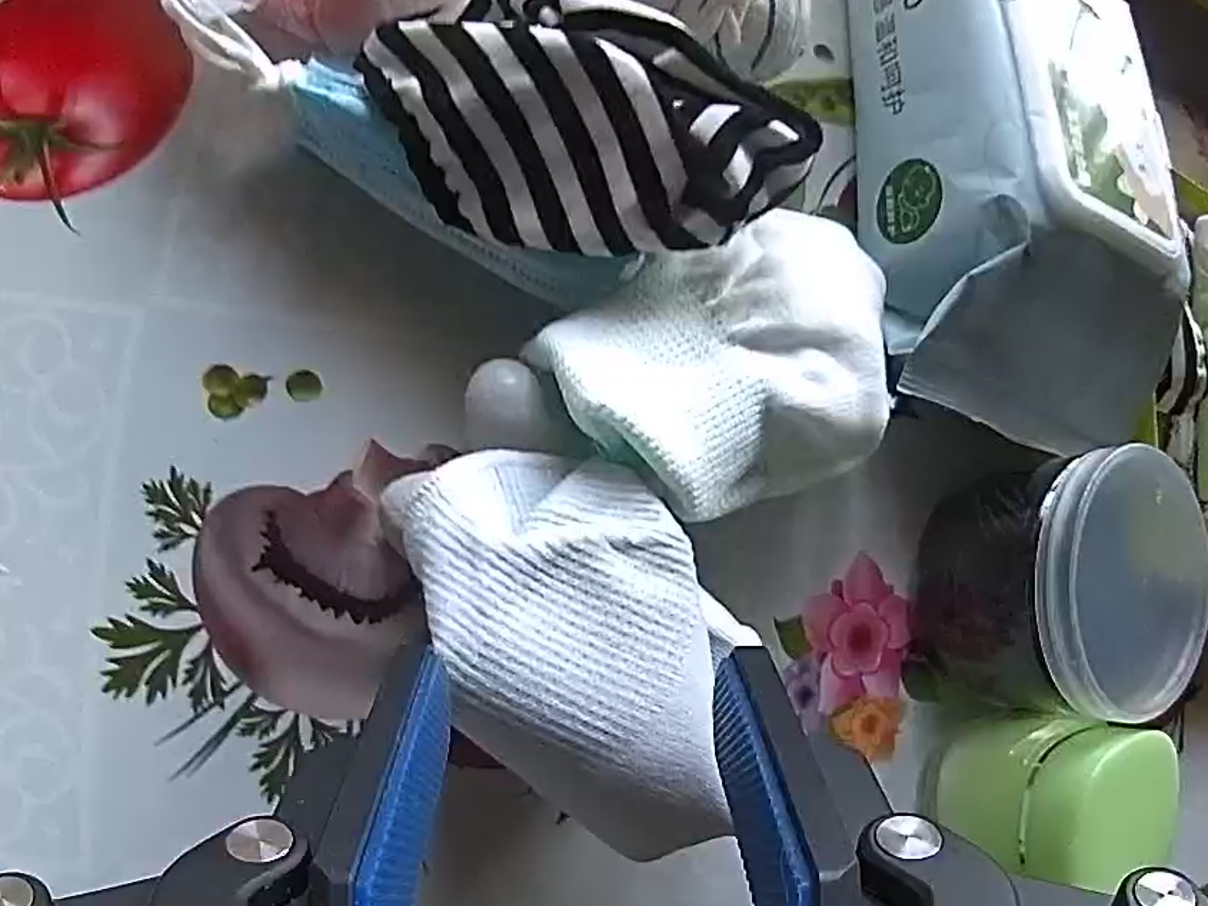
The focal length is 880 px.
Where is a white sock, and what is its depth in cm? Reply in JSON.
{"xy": [559, 576], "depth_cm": 15.3}
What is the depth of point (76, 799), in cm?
15.6
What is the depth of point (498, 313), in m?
0.203
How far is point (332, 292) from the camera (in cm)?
19.1
